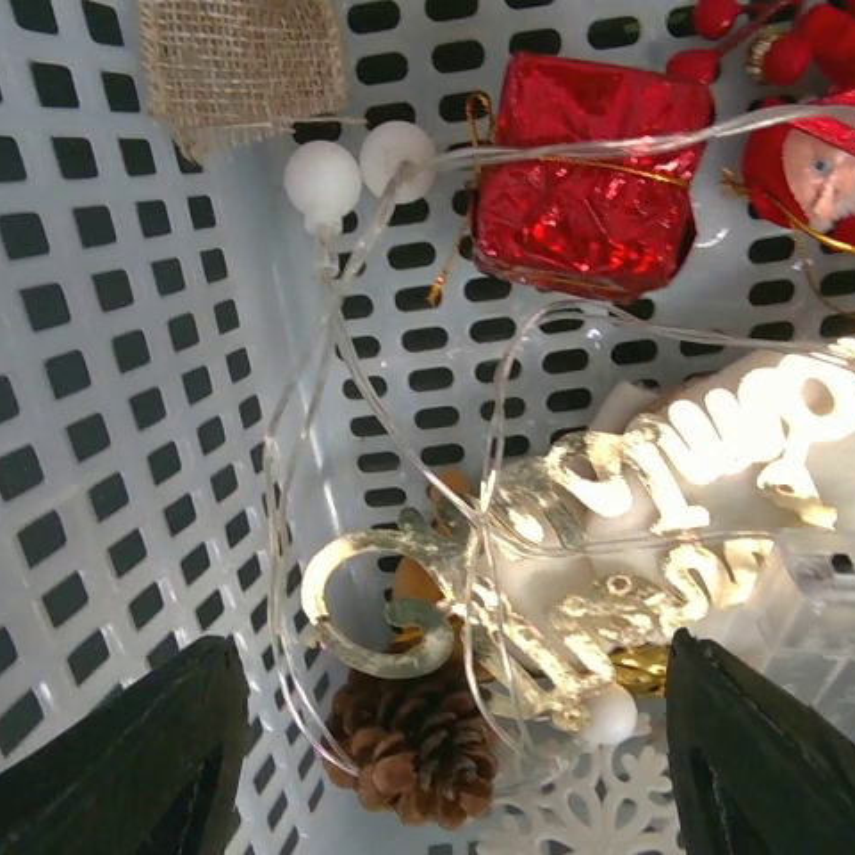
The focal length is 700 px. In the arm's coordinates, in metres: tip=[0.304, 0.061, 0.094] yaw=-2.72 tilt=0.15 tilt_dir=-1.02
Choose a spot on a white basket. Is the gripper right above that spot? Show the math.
White basket: pixel (63, 579)
Spot straight below the gripper: (467, 503)
Offset right in the image ≈ -0.068 m
Offset up in the image ≈ 0.002 m
Image right, in the arm's axes = (cos(yaw), sin(yaw)) = (cos(-2.72), sin(-2.72)) = (-0.912, -0.409)
Image up, in the arm's axes = (-sin(yaw), cos(yaw)) = (0.409, -0.912)
Move = offset right * image right + offset up * image up = -0.068 * (-0.912, -0.409) + 0.002 * (0.409, -0.912) = (0.063, 0.026) m
New position = tip + move = (0.304, 0.061) + (0.063, 0.026) = (0.367, 0.087) m
Length of the move = sqrt(0.063^2 + 0.026^2) = 0.068 m
Lined up (within 0.02 m)? 0.068 >= 0.02, so no
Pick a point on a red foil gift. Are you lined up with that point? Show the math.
Red foil gift: pixel (588, 230)
Spot straight below the gripper: (467, 503)
Offset right in the image ≈ 0.020 m
Offset up in the image ≈ 0.058 m
Image right, in the arm's axes = (cos(yaw), sin(yaw)) = (cos(-2.72), sin(-2.72)) = (-0.912, -0.409)
Image up, in the arm's axes = (-sin(yaw), cos(yaw)) = (0.409, -0.912)
Move = offset right * image right + offset up * image up = 0.020 * (-0.912, -0.409) + 0.058 * (0.409, -0.912) = (0.005, -0.061) m
New position = tip + move = (0.304, 0.061) + (0.005, -0.061) = (0.309, 0.000) m
Length of the move = sqrt(0.005^2 + (-0.061)^2) = 0.061 m
Lined up (within 0.02 m)? 0.061 >= 0.02, so no
